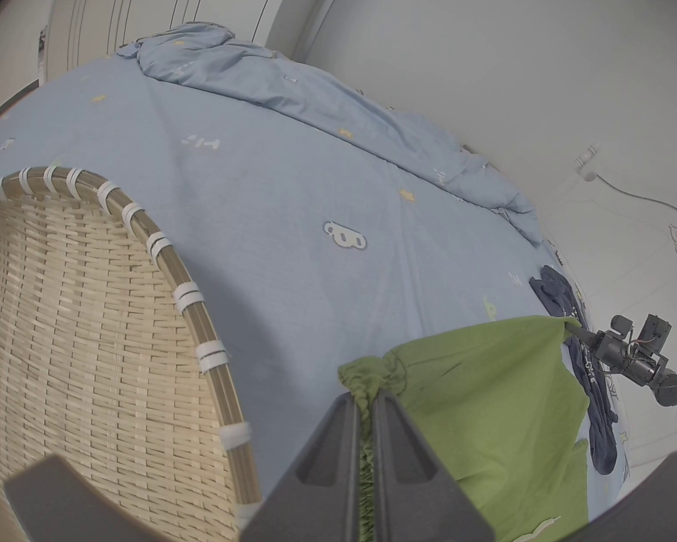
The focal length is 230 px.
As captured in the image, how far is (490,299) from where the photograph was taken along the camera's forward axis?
30.7 cm

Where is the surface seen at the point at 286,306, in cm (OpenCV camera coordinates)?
(-4.1, 2.7, 17.4)

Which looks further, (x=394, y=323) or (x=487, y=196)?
(x=487, y=196)

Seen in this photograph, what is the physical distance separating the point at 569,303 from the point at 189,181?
0.947 meters

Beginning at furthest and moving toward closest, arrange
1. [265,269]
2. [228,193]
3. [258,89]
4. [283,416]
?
1. [258,89]
2. [228,193]
3. [265,269]
4. [283,416]

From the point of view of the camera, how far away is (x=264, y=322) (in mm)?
160

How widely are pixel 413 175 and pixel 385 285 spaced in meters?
0.338

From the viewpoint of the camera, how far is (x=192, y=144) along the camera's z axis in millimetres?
236

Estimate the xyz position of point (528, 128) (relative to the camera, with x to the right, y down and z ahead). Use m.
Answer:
(1.266, -1.010, 1.067)

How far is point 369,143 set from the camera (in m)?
0.424

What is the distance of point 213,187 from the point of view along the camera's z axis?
21.1 cm

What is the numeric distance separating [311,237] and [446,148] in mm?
530

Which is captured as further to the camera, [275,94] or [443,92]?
[443,92]

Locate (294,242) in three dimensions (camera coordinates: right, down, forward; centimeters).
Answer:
(-4.2, -2.7, 21.4)

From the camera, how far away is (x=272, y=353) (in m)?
0.150

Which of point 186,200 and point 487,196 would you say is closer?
point 186,200

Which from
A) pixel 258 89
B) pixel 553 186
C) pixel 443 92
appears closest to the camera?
pixel 258 89

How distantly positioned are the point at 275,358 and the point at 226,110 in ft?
1.296

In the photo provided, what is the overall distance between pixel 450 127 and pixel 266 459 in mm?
1678

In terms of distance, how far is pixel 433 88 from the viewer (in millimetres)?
1031

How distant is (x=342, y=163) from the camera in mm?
343

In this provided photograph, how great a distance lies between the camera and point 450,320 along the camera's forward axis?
0.784 ft

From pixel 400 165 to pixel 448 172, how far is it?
13.7cm
